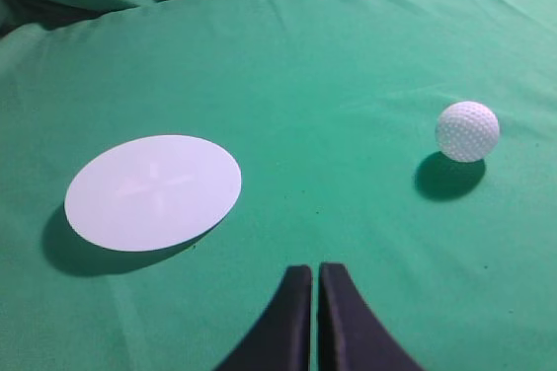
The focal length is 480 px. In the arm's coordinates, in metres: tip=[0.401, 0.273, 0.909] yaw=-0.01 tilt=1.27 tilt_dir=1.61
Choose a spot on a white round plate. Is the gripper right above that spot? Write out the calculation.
White round plate: pixel (153, 192)
Going straight down, the gripper lands: below the image
Offset right in the image ≈ -0.130 m
Offset up in the image ≈ 0.187 m
Image right, in the arm's axes = (cos(yaw), sin(yaw)) = (cos(-0.01), sin(-0.01)) = (1.000, -0.010)
Image up, in the arm's axes = (-sin(yaw), cos(yaw)) = (0.010, 1.000)
Move = offset right × image right + offset up × image up = -0.130 × (1.000, -0.010) + 0.187 × (0.010, 1.000) = (-0.128, 0.188) m
Goal = tip + move = (0.401, 0.273) + (-0.128, 0.188) = (0.273, 0.461) m
Length of the move = √((-0.128)² + 0.188²) = 0.227 m
Lined up (within 0.02 m)? 0.227 ≥ 0.02, so no
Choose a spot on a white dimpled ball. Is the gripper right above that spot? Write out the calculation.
White dimpled ball: pixel (467, 131)
Going straight down, the gripper lands: below the image
Offset right in the image ≈ 0.085 m
Offset up in the image ≈ 0.182 m
Image right, in the arm's axes = (cos(yaw), sin(yaw)) = (cos(-0.01), sin(-0.01)) = (1.000, -0.010)
Image up, in the arm's axes = (-sin(yaw), cos(yaw)) = (0.010, 1.000)
Move = offset right × image right + offset up × image up = 0.085 × (1.000, -0.010) + 0.182 × (0.010, 1.000) = (0.087, 0.181) m
Goal = tip + move = (0.401, 0.273) + (0.087, 0.181) = (0.488, 0.454) m
Length of the move = √(0.087² + 0.181²) = 0.201 m
Lined up (within 0.02 m)? 0.201 ≥ 0.02, so no
